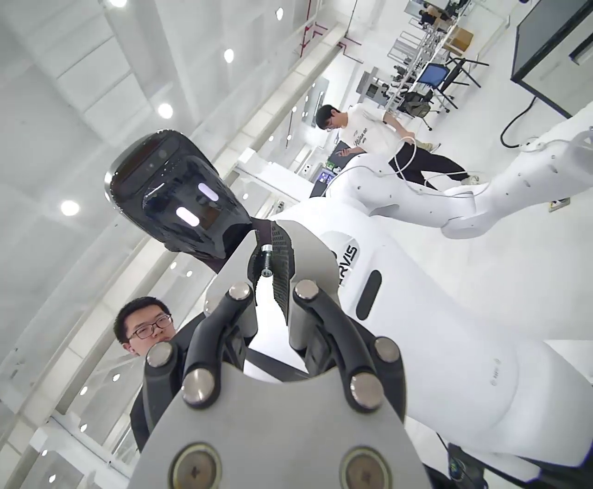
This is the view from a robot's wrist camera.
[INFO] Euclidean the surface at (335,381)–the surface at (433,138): 4.3 m.
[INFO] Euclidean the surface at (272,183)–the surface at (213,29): 2.6 m.
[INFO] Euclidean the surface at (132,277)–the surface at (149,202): 4.3 m.
